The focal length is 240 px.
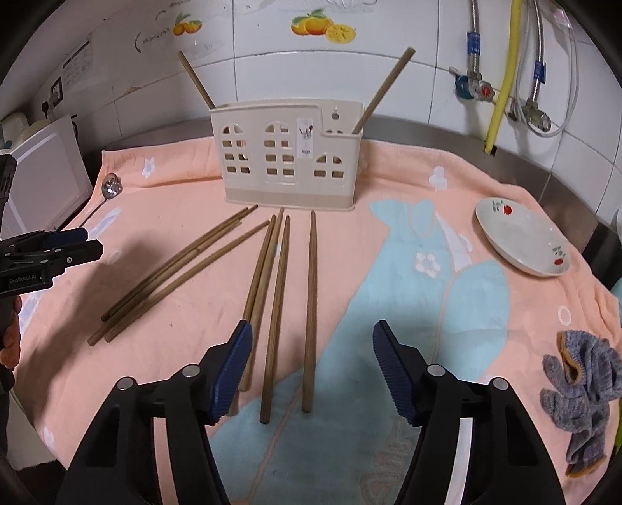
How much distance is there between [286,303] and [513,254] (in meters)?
0.31

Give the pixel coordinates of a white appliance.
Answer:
(43, 179)

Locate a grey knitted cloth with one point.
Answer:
[583, 392]

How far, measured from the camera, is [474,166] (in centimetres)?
31.5

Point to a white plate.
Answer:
(521, 241)

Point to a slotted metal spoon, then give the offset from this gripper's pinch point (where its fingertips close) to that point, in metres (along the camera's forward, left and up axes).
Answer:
[110,188], offset (0.254, 0.457, 0.209)

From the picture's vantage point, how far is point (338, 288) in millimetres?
223

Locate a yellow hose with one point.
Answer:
(510, 74)

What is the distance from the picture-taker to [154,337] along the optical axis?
0.18m

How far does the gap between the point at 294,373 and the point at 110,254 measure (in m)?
0.31

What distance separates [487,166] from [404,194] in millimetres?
178

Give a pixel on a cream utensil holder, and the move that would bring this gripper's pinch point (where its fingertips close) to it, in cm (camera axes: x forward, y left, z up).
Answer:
(290, 155), offset (14.0, 2.5, 16.8)

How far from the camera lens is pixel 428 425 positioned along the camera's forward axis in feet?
0.16

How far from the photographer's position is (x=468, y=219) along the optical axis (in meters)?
0.31

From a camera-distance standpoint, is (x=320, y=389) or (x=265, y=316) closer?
(x=320, y=389)

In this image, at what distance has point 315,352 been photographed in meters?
0.18

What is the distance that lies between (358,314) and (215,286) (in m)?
0.14

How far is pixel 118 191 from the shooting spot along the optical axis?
39.9 centimetres

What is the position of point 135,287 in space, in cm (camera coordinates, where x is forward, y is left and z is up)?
(21.4, 19.4, -2.6)

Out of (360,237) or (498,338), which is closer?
(498,338)

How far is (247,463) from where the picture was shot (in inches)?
4.47

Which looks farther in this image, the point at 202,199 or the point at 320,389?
the point at 202,199

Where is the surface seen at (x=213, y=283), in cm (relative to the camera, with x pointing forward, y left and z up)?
(22.5, 9.6, -1.9)
